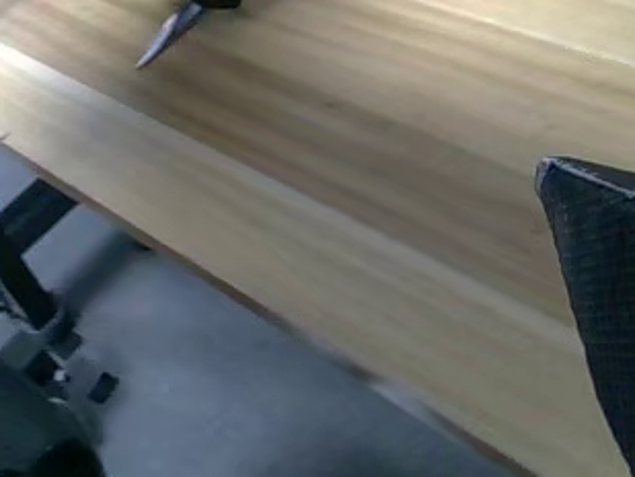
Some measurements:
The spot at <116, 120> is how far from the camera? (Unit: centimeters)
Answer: 41 centimeters.
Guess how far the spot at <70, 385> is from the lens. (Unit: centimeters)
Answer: 100 centimeters.
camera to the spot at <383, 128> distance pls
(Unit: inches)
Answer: 15 inches.
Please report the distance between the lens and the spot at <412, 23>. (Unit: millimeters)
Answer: 423 millimeters.
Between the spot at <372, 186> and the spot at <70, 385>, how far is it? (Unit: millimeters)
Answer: 747 millimeters.
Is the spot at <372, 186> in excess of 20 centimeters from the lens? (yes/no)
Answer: Yes.
